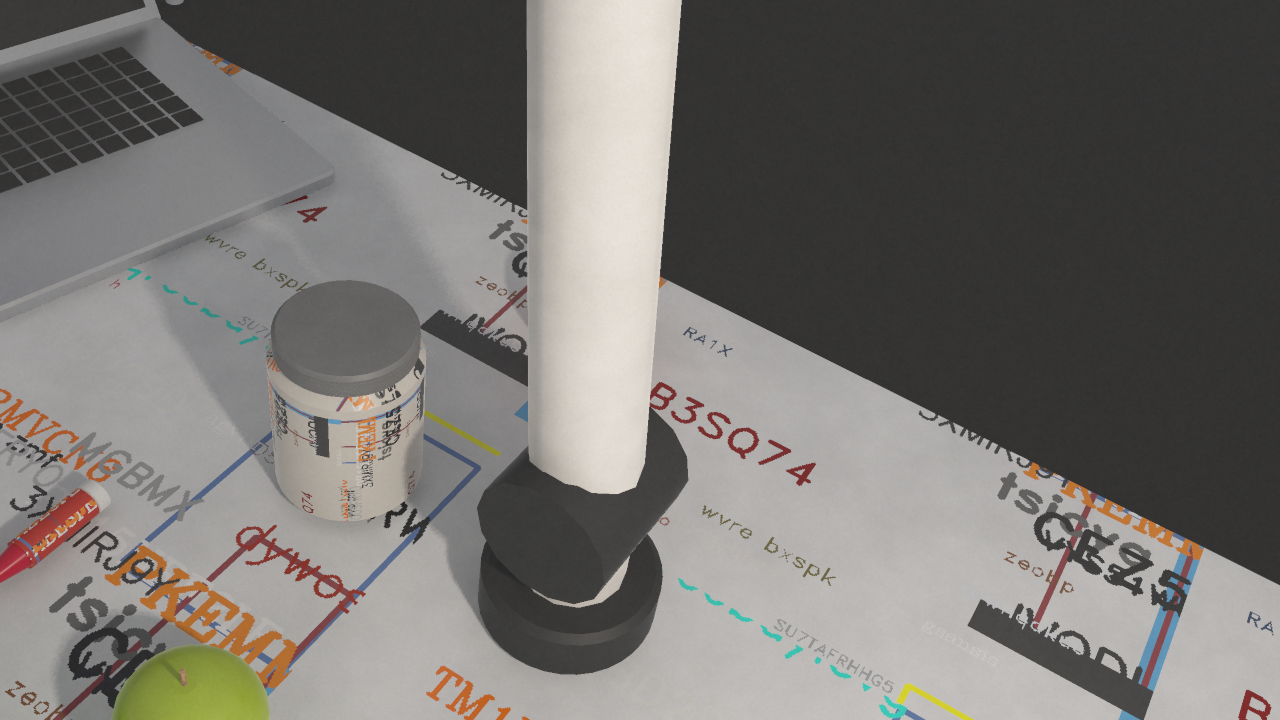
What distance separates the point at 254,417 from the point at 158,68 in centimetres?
35.2

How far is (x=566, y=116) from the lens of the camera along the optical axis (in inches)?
19.00

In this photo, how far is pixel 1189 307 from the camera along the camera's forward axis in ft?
6.449

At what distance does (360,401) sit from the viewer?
66.7cm

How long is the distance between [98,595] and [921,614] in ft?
1.440

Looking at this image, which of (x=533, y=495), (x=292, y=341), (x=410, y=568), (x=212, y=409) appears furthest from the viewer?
(x=212, y=409)

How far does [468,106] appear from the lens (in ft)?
6.805

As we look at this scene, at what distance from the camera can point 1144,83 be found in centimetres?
241.7

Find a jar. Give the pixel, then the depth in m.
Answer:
(347,399), 0.665 m

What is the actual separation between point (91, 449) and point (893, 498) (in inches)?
18.28

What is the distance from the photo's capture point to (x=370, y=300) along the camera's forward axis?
695mm

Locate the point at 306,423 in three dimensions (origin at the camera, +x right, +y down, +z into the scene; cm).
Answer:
(-16.9, 3.2, 67.5)

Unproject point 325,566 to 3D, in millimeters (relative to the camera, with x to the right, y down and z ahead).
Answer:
(-168, 110, 711)

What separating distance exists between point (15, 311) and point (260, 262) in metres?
0.149

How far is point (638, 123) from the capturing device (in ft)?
1.594

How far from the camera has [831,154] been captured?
2.119 m

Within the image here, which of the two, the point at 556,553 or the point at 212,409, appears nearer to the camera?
the point at 556,553

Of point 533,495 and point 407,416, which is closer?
point 533,495
